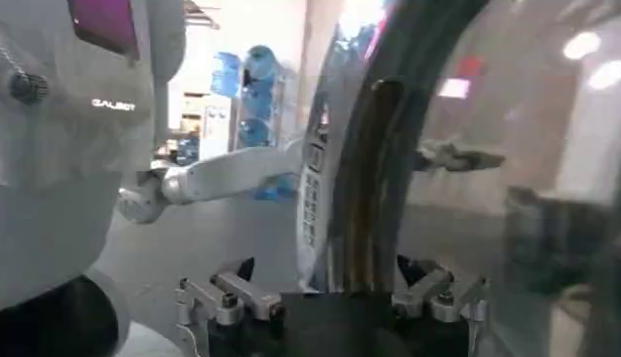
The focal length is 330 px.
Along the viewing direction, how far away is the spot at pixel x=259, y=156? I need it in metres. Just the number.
0.561

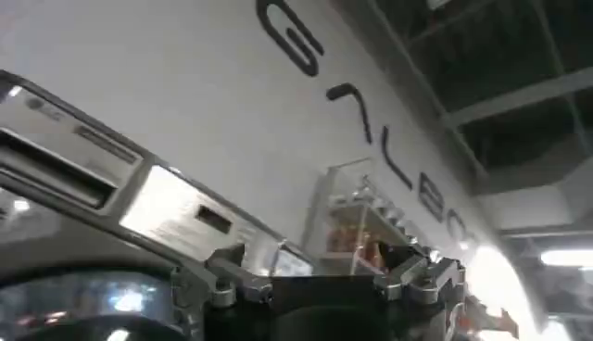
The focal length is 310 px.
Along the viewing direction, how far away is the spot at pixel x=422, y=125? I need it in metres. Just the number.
3.494

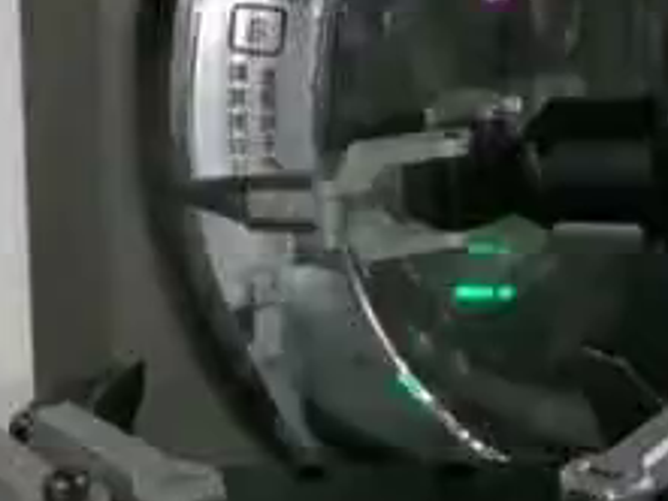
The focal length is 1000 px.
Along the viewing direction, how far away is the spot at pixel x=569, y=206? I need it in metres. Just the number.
0.344

